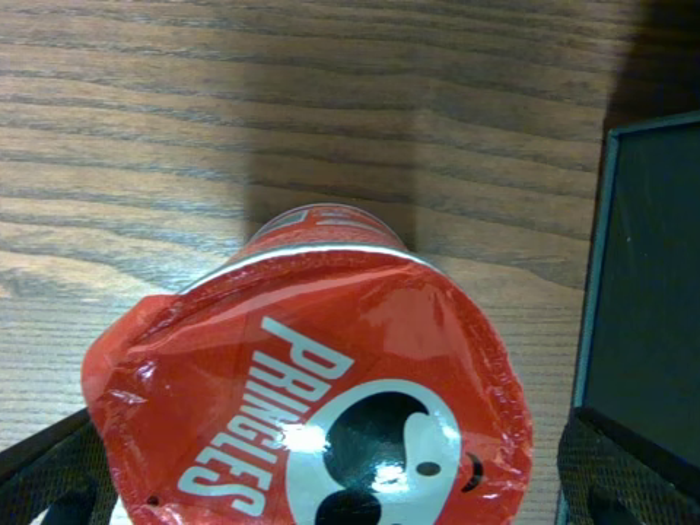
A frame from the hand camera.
Hey, which is nearer the camera, the spot at (286, 428) or the spot at (5, 423)?
The spot at (286, 428)

